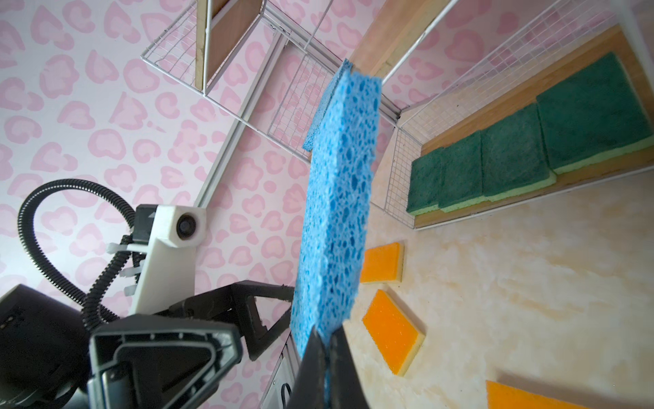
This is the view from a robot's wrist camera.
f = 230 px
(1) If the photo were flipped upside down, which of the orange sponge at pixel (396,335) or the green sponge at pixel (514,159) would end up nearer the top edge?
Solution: The orange sponge
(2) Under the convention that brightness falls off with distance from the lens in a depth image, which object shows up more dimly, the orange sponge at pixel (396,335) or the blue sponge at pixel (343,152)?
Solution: The orange sponge
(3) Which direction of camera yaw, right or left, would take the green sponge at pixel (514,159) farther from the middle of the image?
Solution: Left
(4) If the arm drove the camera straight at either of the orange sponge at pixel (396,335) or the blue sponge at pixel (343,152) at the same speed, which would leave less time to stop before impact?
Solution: The blue sponge
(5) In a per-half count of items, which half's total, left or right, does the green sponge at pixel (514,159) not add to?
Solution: Left
